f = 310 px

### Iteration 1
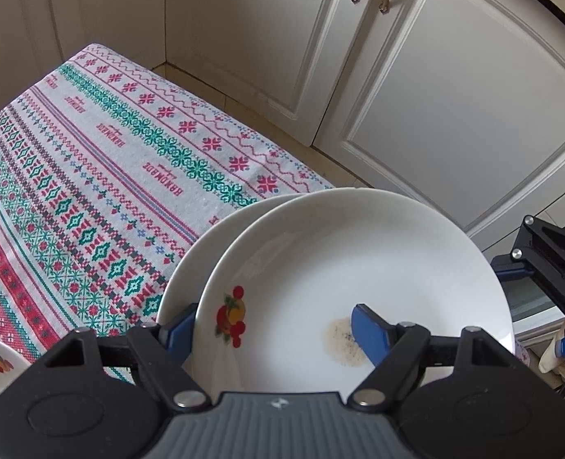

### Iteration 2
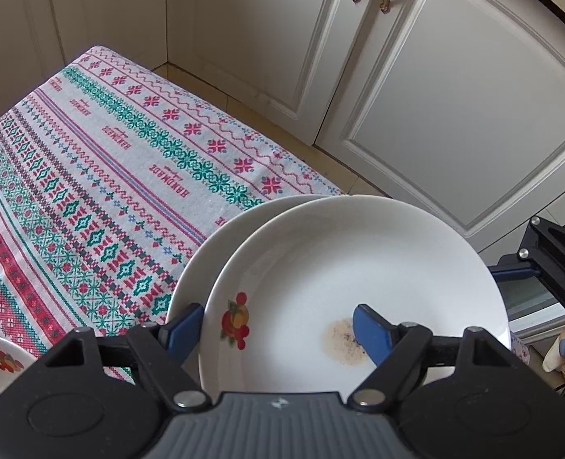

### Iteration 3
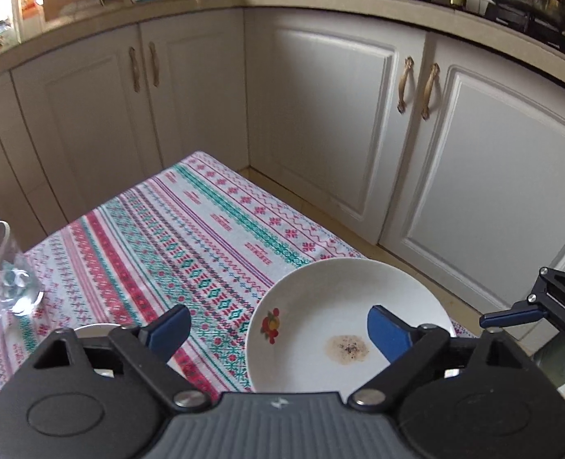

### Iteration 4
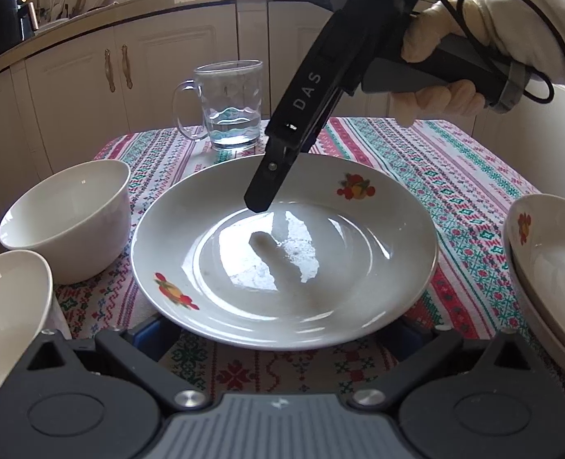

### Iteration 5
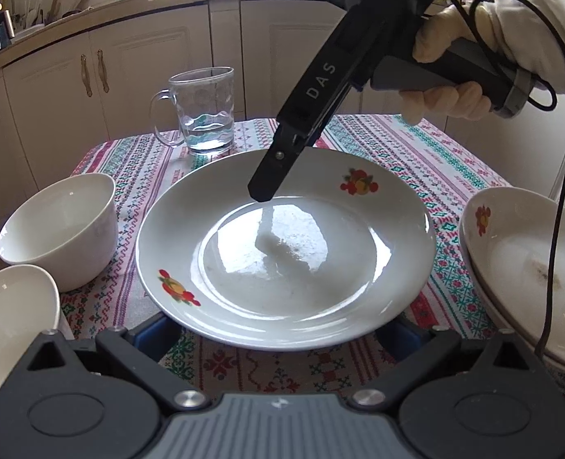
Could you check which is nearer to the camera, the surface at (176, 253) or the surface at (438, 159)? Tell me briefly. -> Closer: the surface at (176, 253)
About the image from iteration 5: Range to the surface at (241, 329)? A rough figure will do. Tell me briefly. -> Around 134 mm.
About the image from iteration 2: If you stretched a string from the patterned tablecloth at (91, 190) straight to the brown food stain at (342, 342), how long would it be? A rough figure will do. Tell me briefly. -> Around 206 mm.
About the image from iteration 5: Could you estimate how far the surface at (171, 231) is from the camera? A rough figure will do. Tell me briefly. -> Looks like 183 mm.
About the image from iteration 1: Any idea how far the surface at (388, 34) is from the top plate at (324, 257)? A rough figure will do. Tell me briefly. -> Estimated: 567 mm.
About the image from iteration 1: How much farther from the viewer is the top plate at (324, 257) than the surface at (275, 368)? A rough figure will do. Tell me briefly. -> Looks like 24 mm.
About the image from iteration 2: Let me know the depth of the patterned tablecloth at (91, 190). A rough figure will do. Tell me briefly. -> Close to 201 mm.
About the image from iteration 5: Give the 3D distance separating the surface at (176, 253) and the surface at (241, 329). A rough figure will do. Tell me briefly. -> About 69 mm apart.
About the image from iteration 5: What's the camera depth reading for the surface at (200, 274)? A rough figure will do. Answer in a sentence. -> The camera is 173 mm from the surface at (200, 274).
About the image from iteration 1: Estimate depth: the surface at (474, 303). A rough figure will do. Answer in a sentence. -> I'd estimate 156 mm.
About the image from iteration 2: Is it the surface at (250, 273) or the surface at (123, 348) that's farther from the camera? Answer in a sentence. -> I think the surface at (250, 273).
